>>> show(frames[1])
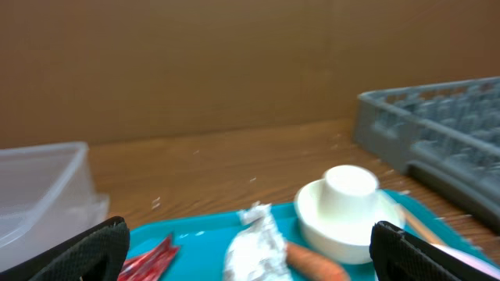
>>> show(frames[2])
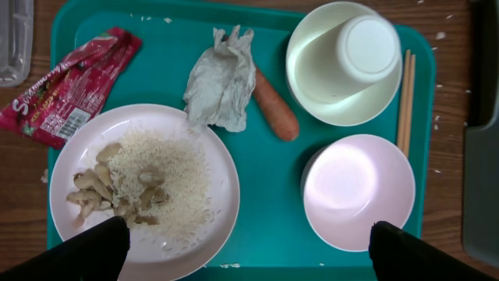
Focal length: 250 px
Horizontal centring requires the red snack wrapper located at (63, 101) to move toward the right.
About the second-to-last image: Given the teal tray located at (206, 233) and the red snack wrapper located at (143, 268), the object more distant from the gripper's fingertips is the teal tray.
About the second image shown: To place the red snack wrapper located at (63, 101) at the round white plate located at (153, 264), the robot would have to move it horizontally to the right in the image.
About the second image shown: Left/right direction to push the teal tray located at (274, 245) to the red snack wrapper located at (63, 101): left.
